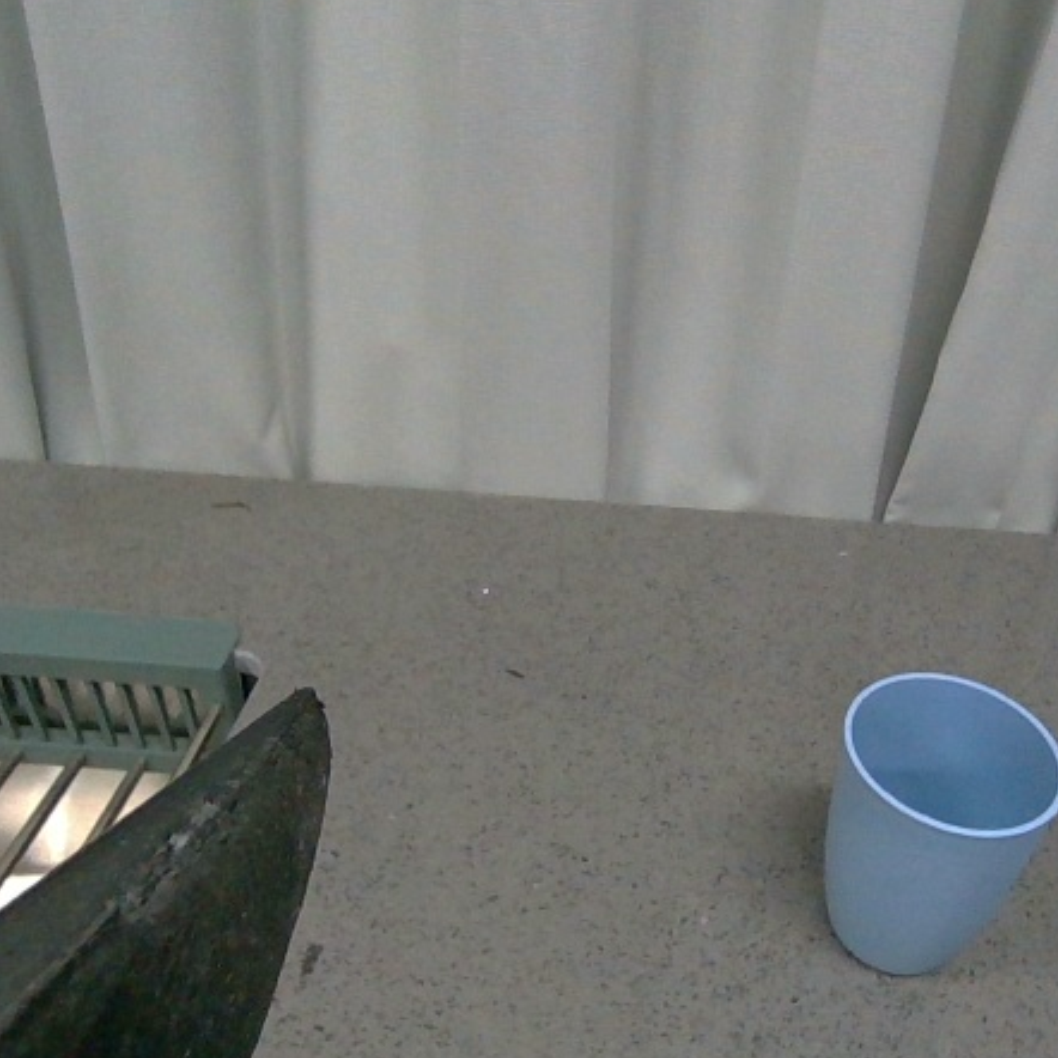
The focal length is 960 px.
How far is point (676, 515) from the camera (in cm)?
65.3
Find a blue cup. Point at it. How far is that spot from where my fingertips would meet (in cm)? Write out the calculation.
Where the fingertips would meet: pixel (727, 725), depth: about 10.2 cm
Blue cup: pixel (949, 798), depth: about 38.6 cm
Forward = object depth - fingertip depth = 38.6 - 10.2 = 28.4 cm
Right of the fingertips: about 11.9 cm
Down from the fingertips: about 8.1 cm
Total distance = sqrt(forward^2 + right^2 + down^2) = sqrt(28.4^2 + 11.9^2 + 8.1^2) = 31.8 cm
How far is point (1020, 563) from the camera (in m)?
0.64
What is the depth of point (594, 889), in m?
0.40
